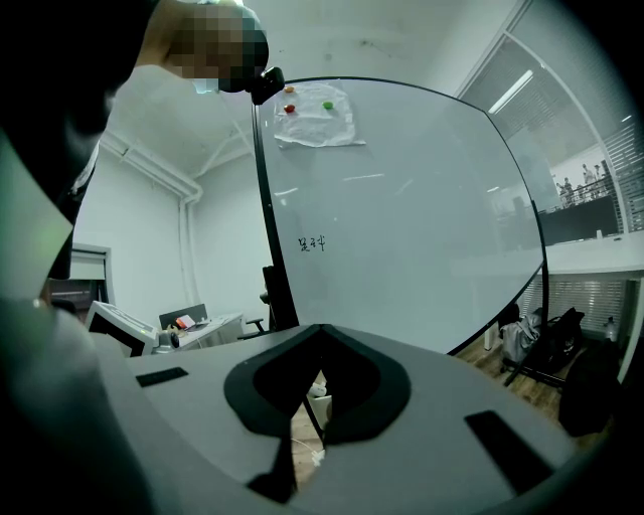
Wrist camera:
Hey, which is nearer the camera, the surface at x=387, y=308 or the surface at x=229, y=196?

surface at x=387, y=308

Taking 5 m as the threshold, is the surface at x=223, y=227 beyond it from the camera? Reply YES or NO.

NO

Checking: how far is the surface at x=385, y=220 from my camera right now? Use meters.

0.29

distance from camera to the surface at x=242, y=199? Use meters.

2.21

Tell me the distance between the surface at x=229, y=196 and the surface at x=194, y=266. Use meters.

1.28

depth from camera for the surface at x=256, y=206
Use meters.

2.21

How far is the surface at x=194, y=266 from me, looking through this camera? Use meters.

2.03

